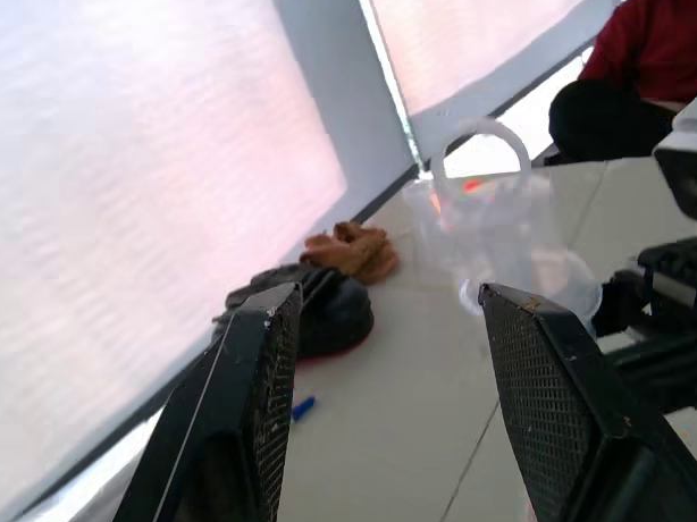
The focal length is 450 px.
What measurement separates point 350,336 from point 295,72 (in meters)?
0.657

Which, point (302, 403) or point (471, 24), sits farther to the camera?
point (471, 24)

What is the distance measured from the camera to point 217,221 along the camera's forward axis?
859 mm

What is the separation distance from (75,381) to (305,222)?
1.750 ft

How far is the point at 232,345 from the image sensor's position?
70 millimetres

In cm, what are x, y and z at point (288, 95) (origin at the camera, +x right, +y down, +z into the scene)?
(-12.8, -35.3, 95.7)

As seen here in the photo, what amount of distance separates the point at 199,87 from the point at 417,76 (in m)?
0.642

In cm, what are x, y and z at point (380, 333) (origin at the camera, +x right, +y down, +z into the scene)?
(4.1, 9.3, 57.6)

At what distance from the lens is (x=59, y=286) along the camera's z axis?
0.671 metres

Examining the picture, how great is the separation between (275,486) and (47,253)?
729 mm

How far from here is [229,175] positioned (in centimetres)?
87.2

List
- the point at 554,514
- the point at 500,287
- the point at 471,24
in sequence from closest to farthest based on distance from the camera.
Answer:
1. the point at 554,514
2. the point at 500,287
3. the point at 471,24

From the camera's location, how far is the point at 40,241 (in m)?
0.651

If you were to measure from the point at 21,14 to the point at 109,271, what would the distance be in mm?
383

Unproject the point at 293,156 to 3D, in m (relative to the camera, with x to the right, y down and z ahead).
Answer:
(-0.120, -0.228, 0.977)

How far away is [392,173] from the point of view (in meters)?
1.206

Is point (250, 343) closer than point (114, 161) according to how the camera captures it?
Yes

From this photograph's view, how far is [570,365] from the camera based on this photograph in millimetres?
66

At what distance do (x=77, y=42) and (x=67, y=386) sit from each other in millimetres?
526

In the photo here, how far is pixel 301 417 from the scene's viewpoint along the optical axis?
1.650 ft

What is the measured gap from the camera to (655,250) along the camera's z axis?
0.616 ft

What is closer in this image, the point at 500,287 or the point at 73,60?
the point at 500,287

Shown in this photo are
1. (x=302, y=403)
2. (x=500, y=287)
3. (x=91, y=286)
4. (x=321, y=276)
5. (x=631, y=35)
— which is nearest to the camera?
(x=500, y=287)
